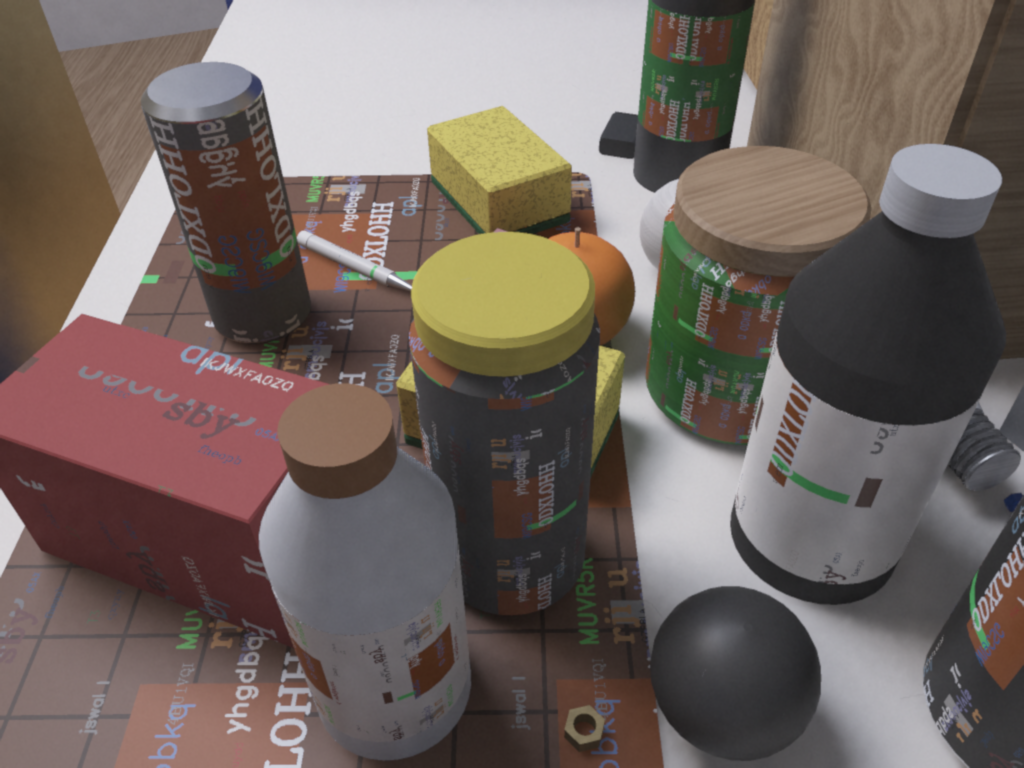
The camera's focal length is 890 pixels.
Of the two, the bottle seen at (871, 384) and the nut seen at (587, 717), the one nearest the camera is the bottle.
Measured from the camera, the farther of the pen seen at (352, 261) and the spot at (1017, 462) is the pen seen at (352, 261).
The spot at (667, 467) appears at a camera distance of 41.0 centimeters.
The spot at (210, 412) appears at a camera distance of 32.4 centimeters.
